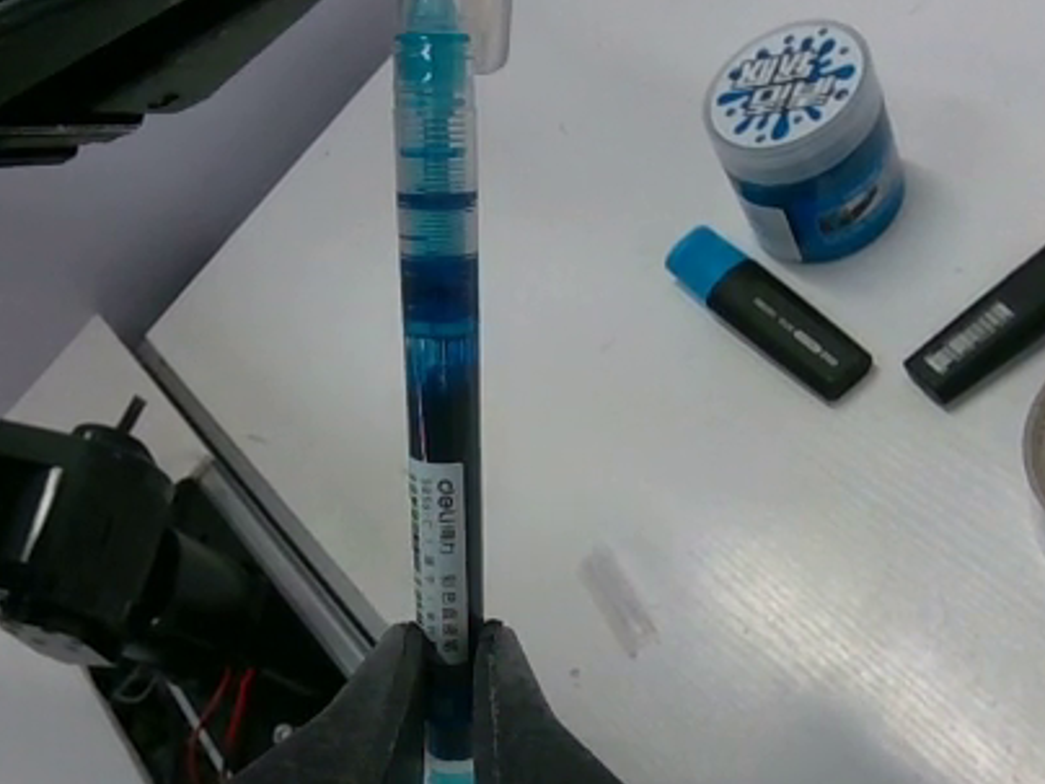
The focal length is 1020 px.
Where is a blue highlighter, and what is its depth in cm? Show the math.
Position in the image: (772, 314)
Opposite edges: (745, 341), (787, 288)
Apparent size = √((787 − 745)² + (341 − 288)²) = 68 px
Actual size ≈ 2.6 cm
Depth = focal length × actual size / apparent size = 1020 × 2.6 / 68 = 39.0 cm
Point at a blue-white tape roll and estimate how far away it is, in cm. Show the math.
Position in the image: (810, 104)
Opposite edges: (769, 32), (843, 255)
Apparent size = √((843 − 769)² + (255 − 32)²) = 235 px
Actual size ≈ 9.2 cm
Depth = focal length × actual size / apparent size = 1020 × 9.2 / 235 = 39.9 cm
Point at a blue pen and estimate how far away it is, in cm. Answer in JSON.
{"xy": [438, 376], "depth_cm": 12.8}
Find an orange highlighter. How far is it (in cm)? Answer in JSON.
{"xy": [1038, 285], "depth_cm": 35.7}
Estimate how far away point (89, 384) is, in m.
0.653
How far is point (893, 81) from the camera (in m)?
0.443
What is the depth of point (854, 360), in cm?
38.4
